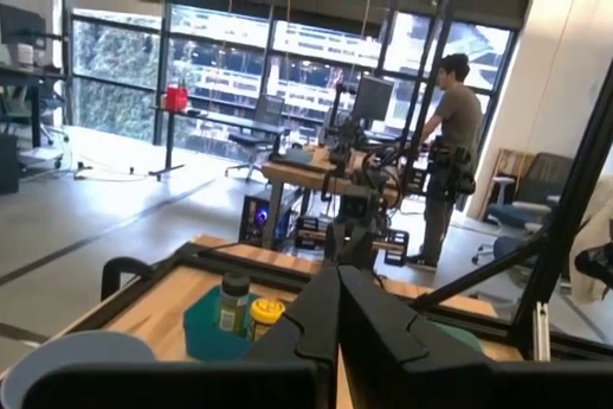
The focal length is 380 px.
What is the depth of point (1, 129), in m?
3.53
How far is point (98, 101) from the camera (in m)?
4.75
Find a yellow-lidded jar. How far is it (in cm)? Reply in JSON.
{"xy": [269, 308], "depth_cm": 53.3}
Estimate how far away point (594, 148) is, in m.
0.64
